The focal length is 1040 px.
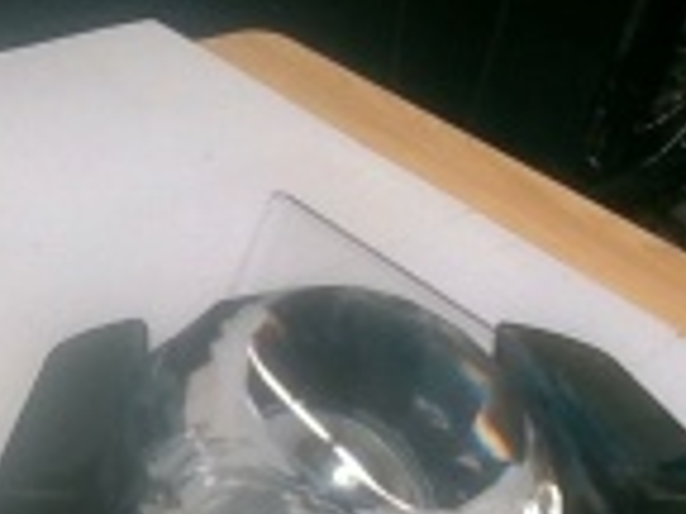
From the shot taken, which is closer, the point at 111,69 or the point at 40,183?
the point at 40,183

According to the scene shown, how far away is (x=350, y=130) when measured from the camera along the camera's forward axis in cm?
62.7

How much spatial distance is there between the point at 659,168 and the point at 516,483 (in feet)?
6.515

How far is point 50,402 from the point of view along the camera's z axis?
0.286 feet

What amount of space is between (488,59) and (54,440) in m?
1.725

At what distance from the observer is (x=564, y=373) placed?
0.318ft

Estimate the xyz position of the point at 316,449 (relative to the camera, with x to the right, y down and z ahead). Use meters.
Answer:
(-0.002, 0.016, 0.087)

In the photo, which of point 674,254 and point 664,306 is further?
point 674,254

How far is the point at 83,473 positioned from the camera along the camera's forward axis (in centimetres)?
7.6

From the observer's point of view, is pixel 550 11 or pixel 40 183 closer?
pixel 40 183

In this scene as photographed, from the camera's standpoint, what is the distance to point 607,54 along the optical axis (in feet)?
5.556

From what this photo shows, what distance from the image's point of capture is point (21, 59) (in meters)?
0.604

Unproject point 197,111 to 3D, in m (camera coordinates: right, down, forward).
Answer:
(-0.081, -0.079, 0.579)

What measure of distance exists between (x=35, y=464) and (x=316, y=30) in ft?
4.776

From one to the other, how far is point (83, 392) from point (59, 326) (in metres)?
0.326

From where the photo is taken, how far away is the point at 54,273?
43.2 cm

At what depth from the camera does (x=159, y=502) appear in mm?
85
